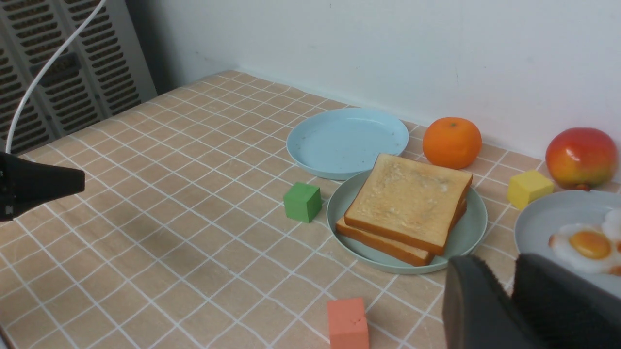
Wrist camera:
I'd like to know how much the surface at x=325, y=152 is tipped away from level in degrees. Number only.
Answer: 0
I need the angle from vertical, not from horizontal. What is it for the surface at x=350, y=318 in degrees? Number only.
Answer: 88
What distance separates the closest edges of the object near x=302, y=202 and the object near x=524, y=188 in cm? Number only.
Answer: 23
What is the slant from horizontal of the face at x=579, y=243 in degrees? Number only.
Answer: 8
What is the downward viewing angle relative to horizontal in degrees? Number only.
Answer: 36
